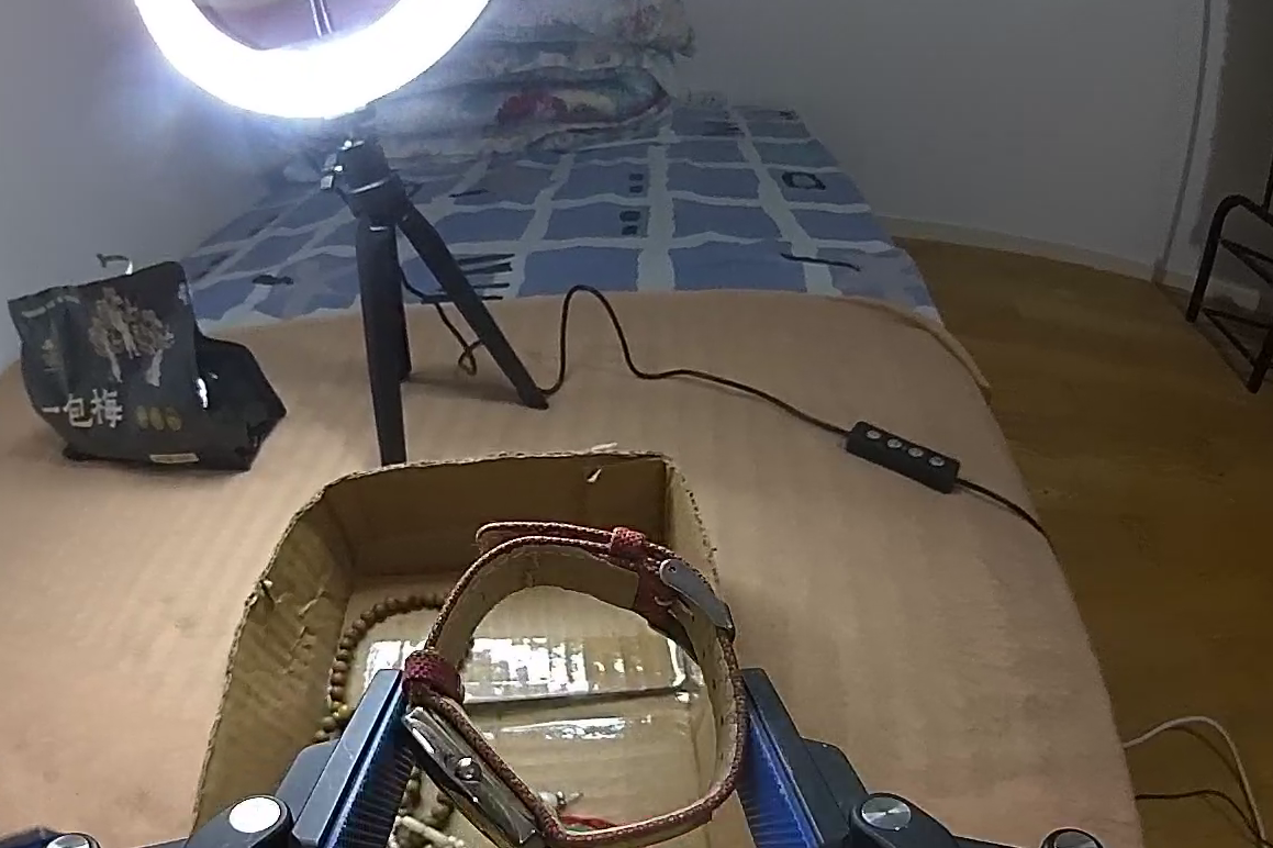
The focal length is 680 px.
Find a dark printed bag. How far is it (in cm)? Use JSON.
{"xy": [123, 375], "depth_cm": 39.3}
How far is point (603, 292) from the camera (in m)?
0.542
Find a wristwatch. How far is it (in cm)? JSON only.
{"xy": [624, 568], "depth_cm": 11.8}
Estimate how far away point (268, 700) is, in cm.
23.4
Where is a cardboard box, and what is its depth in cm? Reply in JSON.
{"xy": [574, 751], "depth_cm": 24.8}
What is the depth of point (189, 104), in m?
0.816
